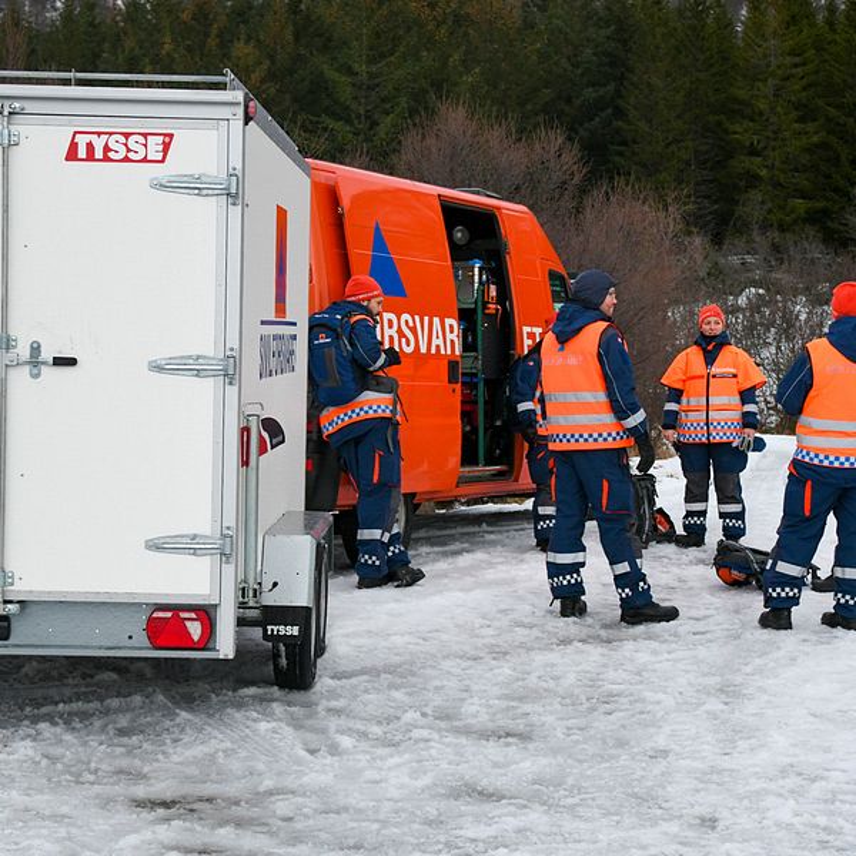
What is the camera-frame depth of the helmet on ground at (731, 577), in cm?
1846.9
